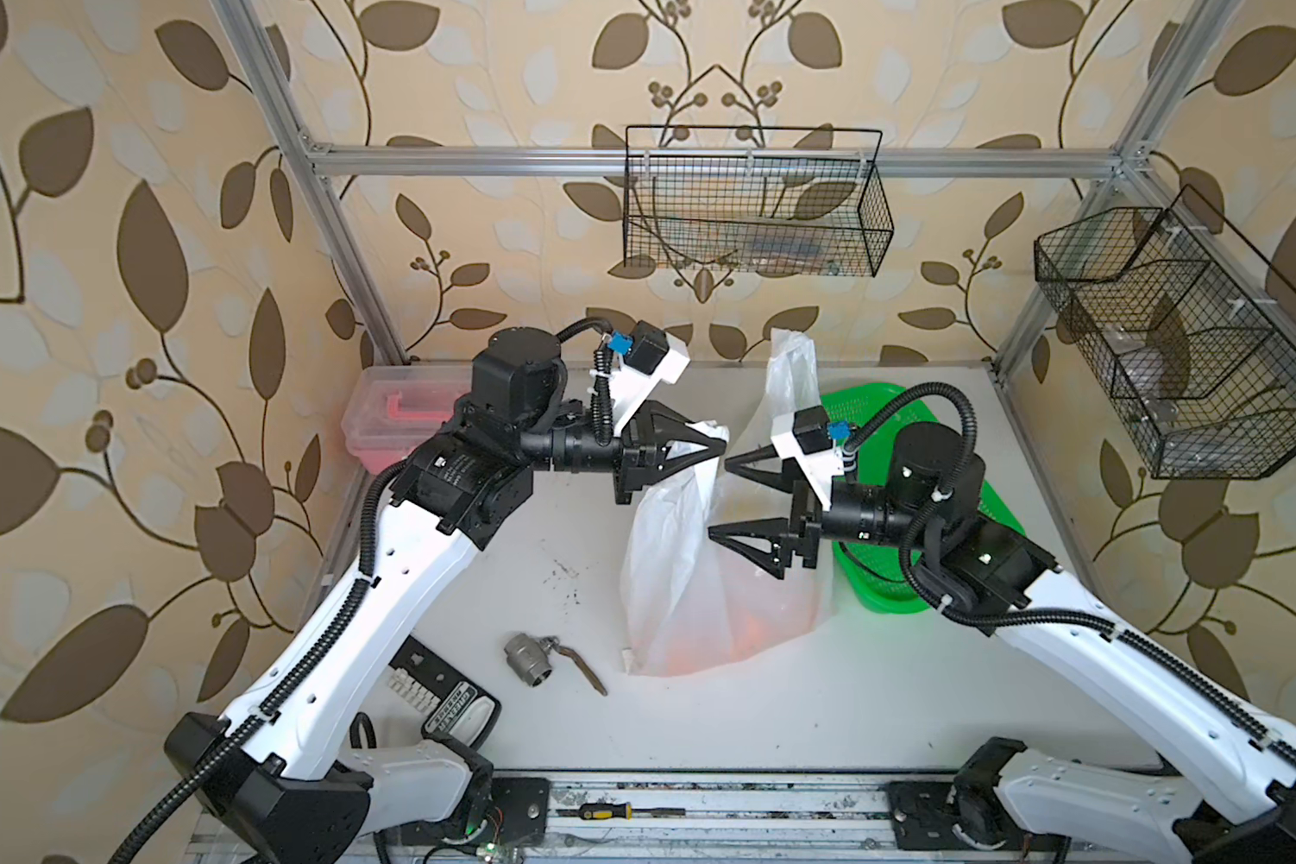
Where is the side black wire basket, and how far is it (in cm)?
(1215, 365), 74.6 cm
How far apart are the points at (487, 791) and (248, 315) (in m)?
0.678
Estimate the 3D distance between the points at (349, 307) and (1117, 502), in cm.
129.7
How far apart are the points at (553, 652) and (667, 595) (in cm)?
27.7
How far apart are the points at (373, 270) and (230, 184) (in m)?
0.310
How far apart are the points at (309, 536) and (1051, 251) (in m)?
1.163
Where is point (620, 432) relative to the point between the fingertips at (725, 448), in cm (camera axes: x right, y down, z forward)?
-9.3, -1.5, -4.2
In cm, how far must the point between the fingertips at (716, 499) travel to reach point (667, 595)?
12.9
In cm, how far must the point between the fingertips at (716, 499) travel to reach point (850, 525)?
13.0
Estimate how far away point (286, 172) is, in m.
0.933
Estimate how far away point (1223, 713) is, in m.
0.423
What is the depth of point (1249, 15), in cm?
77.2
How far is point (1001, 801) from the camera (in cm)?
62.9
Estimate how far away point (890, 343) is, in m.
1.235
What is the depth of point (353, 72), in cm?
86.9
